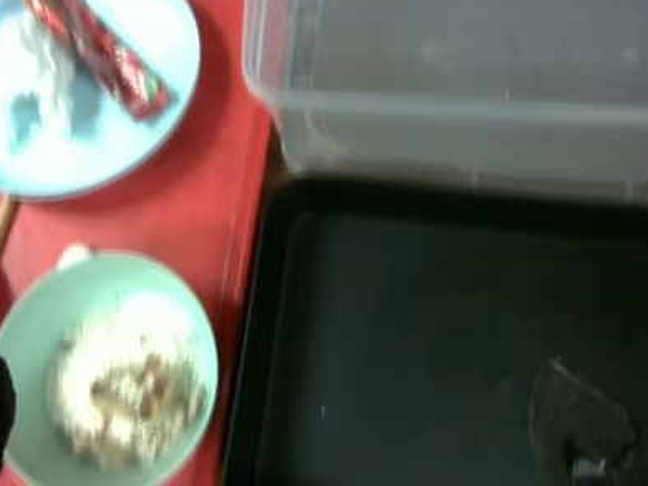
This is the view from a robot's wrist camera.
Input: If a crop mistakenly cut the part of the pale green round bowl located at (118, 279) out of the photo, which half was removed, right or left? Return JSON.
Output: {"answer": "left"}
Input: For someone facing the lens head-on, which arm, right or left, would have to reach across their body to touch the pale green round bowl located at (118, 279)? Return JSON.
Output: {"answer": "left"}
